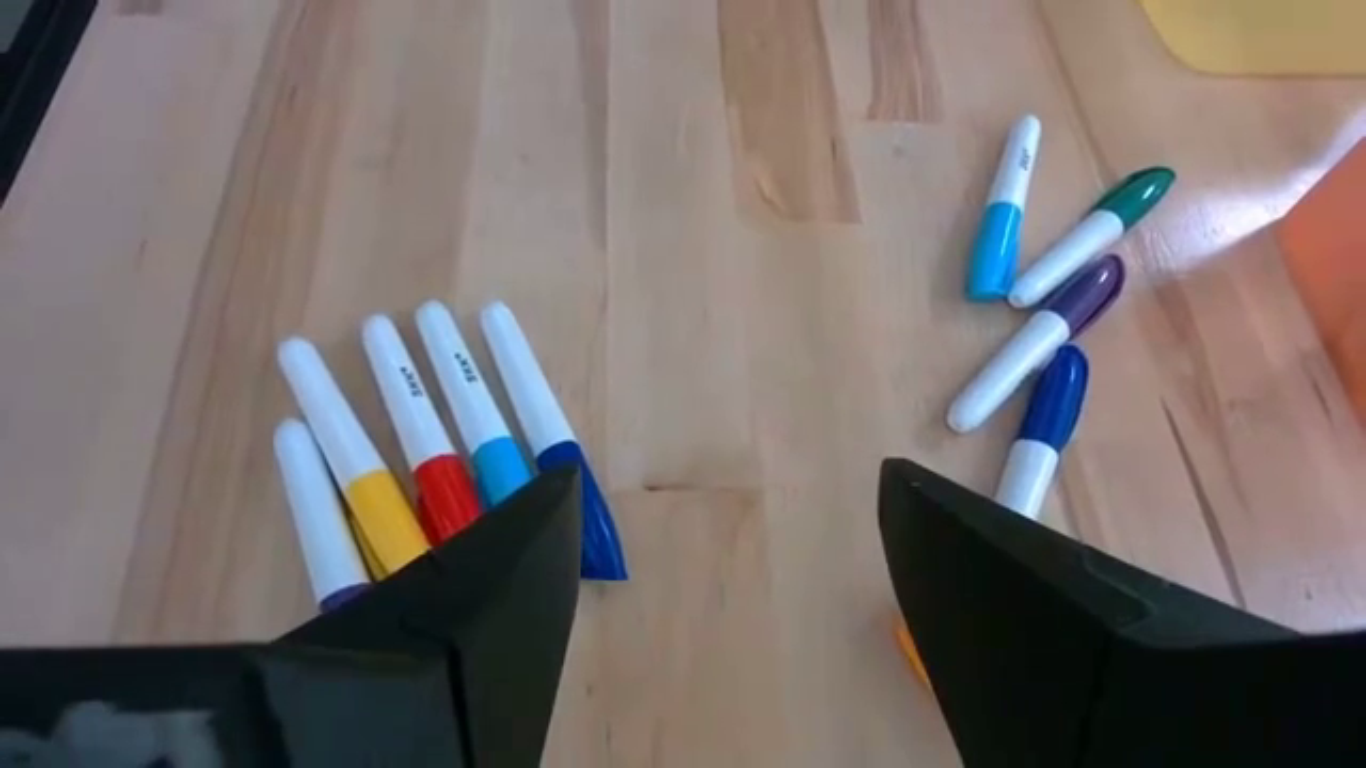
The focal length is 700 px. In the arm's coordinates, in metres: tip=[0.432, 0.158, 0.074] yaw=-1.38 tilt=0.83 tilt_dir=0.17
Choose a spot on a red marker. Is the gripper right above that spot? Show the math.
Red marker: pixel (449, 500)
Where the gripper would land: (711, 593)
Gap right in the picture ≈ -0.066 m
Gap up in the picture ≈ 0.020 m
Picture right, in the arm's axes = (cos(yaw), sin(yaw)) = (cos(-1.38), sin(-1.38)) = (0.190, -0.982)
Picture up, in the arm's axes = (-sin(yaw), cos(yaw)) = (0.982, 0.190)
Move = gap right × picture right + gap up × picture up = -0.066 × (0.190, -0.982) + 0.020 × (0.982, 0.190) = (0.007, 0.069) m
New position = tip + move = (0.432, 0.158) + (0.007, 0.069) = (0.439, 0.227) m
Distance to move = √(0.007² + 0.069²) = 0.069 m
Lined up (within 0.02 m)? 0.069 ≥ 0.02, so no
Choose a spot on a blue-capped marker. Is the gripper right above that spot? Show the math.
Blue-capped marker: pixel (997, 233)
Where the gripper would land: (711, 593)
Gap right in the picture ≈ 0.097 m
Gap up in the picture ≈ 0.115 m
Picture right, in the arm's axes = (cos(yaw), sin(yaw)) = (cos(-1.38), sin(-1.38)) = (0.190, -0.982)
Picture up, in the arm's axes = (-sin(yaw), cos(yaw)) = (0.982, 0.190)
Move = gap right × picture right + gap up × picture up = 0.097 × (0.190, -0.982) + 0.115 × (0.982, 0.190) = (0.131, -0.073) m
New position = tip + move = (0.432, 0.158) + (0.131, -0.073) = (0.563, 0.085) m
Distance to move = √(0.131² + (-0.073)²) = 0.150 m
Lined up (within 0.02 m)? 0.150 ≥ 0.02, so no
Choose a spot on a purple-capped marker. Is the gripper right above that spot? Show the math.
Purple-capped marker: pixel (1089, 295)
Where the gripper would land: (711, 593)
Gap right in the picture ≈ 0.124 m
Gap up in the picture ≈ 0.092 m
Picture right, in the arm's axes = (cos(yaw), sin(yaw)) = (cos(-1.38), sin(-1.38)) = (0.190, -0.982)
Picture up, in the arm's axes = (-sin(yaw), cos(yaw)) = (0.982, 0.190)
Move = gap right × picture right + gap up × picture up = 0.124 × (0.190, -0.982) + 0.092 × (0.982, 0.190) = (0.114, -0.104) m
New position = tip + move = (0.432, 0.158) + (0.114, -0.104) = (0.546, 0.054) m
Distance to move = √(0.114² + (-0.104)²) = 0.154 m
Lined up (within 0.02 m)? 0.154 ≥ 0.02, so no
